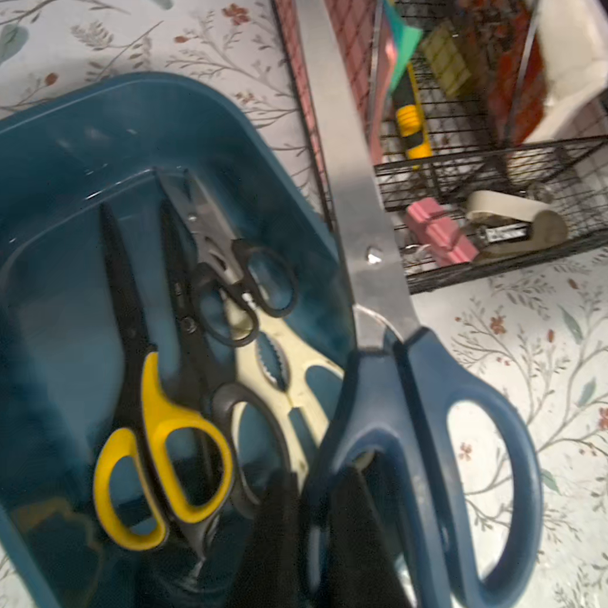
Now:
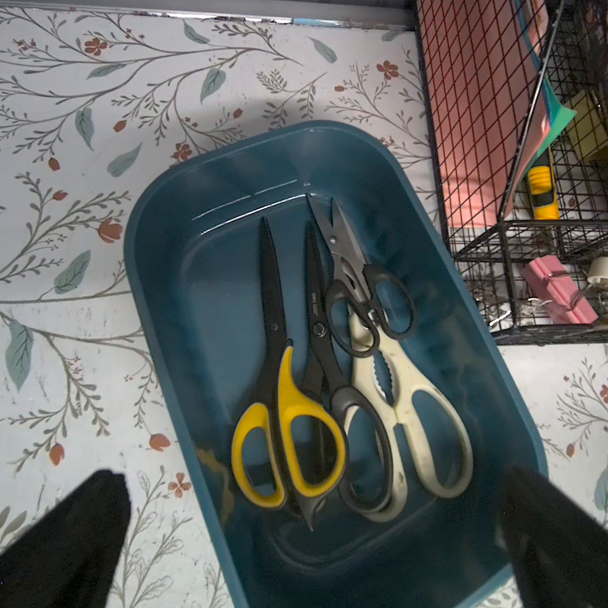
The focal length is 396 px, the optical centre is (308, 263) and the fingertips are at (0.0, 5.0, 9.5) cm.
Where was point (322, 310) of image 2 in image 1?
[189, 301]
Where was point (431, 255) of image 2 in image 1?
[298, 216]
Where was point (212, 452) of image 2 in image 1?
[66, 502]
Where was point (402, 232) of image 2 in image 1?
[266, 195]
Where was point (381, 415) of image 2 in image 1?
[271, 405]
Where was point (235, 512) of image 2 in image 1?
[107, 566]
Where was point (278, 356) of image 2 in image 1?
[139, 366]
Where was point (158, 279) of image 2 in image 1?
out of view
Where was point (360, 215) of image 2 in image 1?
[223, 183]
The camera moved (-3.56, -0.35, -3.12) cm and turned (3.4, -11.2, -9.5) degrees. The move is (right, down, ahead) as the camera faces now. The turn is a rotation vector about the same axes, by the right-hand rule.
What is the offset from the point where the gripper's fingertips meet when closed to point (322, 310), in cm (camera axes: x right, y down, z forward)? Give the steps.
In image 1: (189, 301)
Lens distortion: small
Corrected for the turn = (189, 301) rotated by (-3.4, 11.2, 9.5) degrees = (263, 310)
Shift in x = 263 - 322 = -59 px
Pixels from centre = 263 - 308 = -45 px
Depth = (focal length * move right - pixels from centre * move ahead) / shift = (396 * (-3.56) - (-45) * (-3.12)) / (-59) = (-1409.76 - 140.4) / (-59) = -1550.16 / (-59) = 26.3 cm
Right of the camera ≈ 0.9 cm
Down from the camera ≈ 2.9 cm
Offset = (right, down, depth) - fingertips = (0.9, 2.9, 26.3) - (0.0, 5.0, 9.5) = (0.9, -2.1, 16.8) cm
Would the fingertips close on that exact spot? no
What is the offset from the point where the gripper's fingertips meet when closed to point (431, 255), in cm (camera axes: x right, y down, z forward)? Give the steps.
In image 1: (298, 216)
Lens distortion: small
Corrected for the turn = (298, 216) rotated by (-3.4, 11.2, 9.5) degrees = (382, 245)
Shift in x = 382 - 431 = -49 px
Pixels from centre = 382 - 308 = 74 px
Depth = (focal length * move right - pixels from centre * move ahead) / shift = (396 * (-3.56) - 74 * (-3.12)) / (-49) = (-1409.76 - (-230.88)) / (-49) = -1178.88 / (-49) = 24.1 cm
Right of the camera = (x - centre x) * depth / focal length = (431 - 308) * 24.1 / 396 = 7.5 cm
Down from the camera = (y - centre y) * depth / focal length = (255 - 263) * 24.1 / 396 = -0.5 cm
Offset = (right, down, depth) - fingertips = (7.5, -0.5, 24.1) - (0.0, 5.0, 9.5) = (7.5, -5.5, 14.6) cm
Would the fingertips close on that exact spot? no
